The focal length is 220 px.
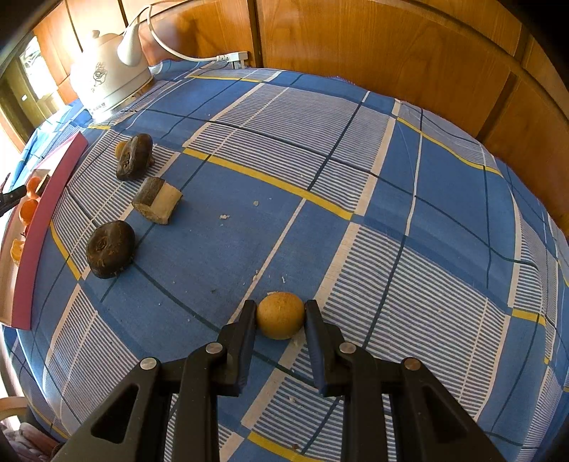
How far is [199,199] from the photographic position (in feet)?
0.51

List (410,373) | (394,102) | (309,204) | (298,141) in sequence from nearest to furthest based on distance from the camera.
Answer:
(410,373) < (309,204) < (298,141) < (394,102)

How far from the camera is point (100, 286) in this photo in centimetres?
12.8

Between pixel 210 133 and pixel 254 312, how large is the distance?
0.18m

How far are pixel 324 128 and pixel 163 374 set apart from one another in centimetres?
22.0

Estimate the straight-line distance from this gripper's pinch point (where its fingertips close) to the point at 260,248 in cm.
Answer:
4.0

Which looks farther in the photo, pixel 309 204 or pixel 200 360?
pixel 309 204

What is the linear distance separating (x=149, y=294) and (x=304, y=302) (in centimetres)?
10.2

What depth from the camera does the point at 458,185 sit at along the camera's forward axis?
0.504 ft

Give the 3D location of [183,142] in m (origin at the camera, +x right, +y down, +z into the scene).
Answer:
(-0.097, -0.106, 0.185)

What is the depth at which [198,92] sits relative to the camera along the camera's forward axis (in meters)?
0.23

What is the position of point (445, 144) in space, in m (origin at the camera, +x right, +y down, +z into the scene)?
(0.190, -0.119, 0.177)

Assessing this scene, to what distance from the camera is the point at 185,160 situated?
0.572 feet

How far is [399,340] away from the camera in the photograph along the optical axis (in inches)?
4.32

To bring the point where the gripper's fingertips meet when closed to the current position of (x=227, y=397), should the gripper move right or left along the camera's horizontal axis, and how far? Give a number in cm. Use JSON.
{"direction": "left", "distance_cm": 3.1}

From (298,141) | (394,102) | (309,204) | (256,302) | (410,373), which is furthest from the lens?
(394,102)

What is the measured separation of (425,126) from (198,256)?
278 millimetres

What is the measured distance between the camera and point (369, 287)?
124 mm

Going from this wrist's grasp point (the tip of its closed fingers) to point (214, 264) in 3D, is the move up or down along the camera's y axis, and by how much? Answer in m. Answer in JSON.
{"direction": "up", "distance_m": 0.026}

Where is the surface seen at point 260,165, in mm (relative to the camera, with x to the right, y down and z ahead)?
(-16, -67, 167)

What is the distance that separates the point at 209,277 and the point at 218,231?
0.03 m

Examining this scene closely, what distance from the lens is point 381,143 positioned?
17.4cm

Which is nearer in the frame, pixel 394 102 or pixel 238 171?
pixel 238 171

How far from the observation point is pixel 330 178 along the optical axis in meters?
0.16

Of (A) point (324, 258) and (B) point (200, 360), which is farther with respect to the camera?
(A) point (324, 258)

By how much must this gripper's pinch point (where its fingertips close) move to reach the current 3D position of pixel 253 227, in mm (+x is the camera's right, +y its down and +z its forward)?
(-19, -50, 15)

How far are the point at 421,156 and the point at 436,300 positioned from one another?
14.0 centimetres
